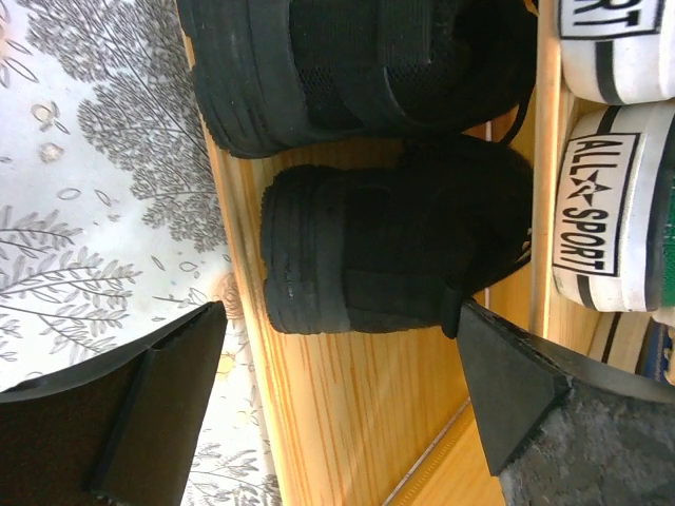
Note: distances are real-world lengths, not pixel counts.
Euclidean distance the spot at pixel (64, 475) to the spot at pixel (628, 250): 4.9in
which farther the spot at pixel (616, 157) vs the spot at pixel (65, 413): the spot at pixel (616, 157)
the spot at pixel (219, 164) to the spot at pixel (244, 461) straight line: 6.8in
